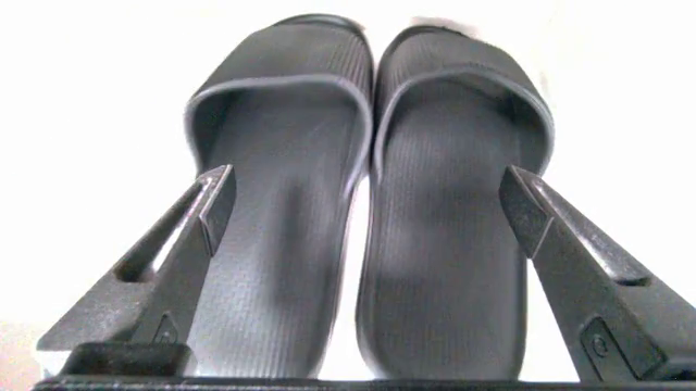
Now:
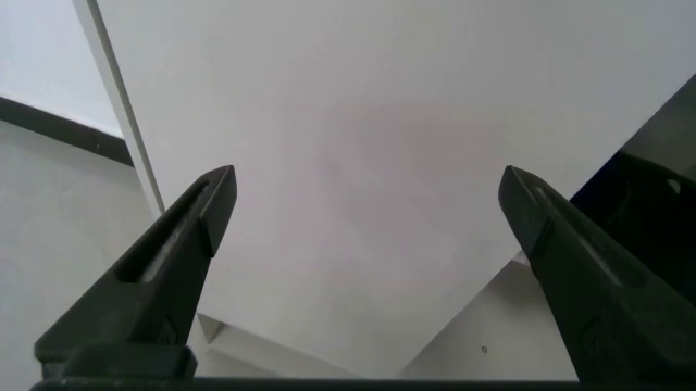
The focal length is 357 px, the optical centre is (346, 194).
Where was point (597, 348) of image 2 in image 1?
on the gripper
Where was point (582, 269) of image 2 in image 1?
on the gripper
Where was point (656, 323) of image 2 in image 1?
on the gripper
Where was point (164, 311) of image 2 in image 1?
on the gripper
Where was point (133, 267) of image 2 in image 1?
on the gripper
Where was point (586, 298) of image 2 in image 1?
on the gripper
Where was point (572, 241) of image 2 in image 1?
on the gripper
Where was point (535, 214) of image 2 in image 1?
on the gripper
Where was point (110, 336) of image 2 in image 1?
on the gripper
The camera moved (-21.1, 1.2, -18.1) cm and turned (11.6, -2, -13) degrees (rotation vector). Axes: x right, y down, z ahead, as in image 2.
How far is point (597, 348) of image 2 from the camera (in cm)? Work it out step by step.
Same point in image 1: it moves with the camera, so can't triangulate
Depth ≈ 7.7 cm
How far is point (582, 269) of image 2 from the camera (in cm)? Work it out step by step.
Same point in image 1: it moves with the camera, so can't triangulate
Depth ≈ 8.2 cm
